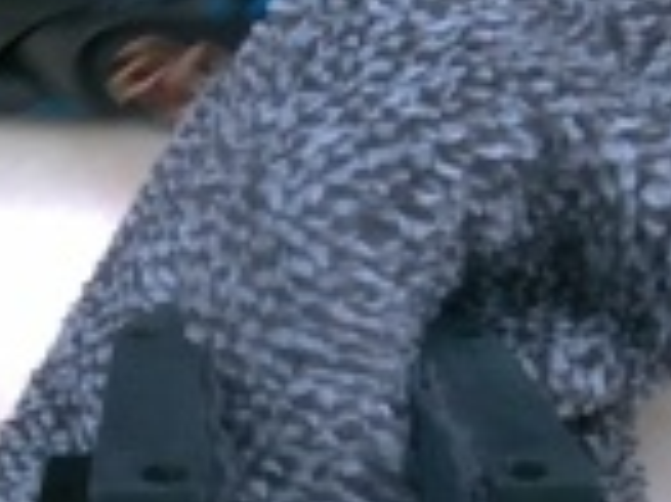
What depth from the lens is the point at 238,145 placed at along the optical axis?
0.322 feet

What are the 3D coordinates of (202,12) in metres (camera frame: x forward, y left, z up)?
(0.129, 0.016, 0.027)

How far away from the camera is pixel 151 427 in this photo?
0.080m

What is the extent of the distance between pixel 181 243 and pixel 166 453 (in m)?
0.026

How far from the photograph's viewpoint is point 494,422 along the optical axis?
0.083 metres

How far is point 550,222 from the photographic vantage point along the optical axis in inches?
3.83

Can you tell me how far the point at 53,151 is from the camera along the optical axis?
0.148 m

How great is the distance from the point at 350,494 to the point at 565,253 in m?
0.028

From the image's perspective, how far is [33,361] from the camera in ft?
0.436

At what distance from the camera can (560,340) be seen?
0.323ft

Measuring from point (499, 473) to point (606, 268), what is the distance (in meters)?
0.027

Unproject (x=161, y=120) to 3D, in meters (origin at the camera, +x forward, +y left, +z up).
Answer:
(0.149, 0.024, 0.017)

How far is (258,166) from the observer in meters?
0.097

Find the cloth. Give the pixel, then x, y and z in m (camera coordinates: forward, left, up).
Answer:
[658,135], at (0.096, -0.026, 0.009)

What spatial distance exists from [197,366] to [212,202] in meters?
0.016
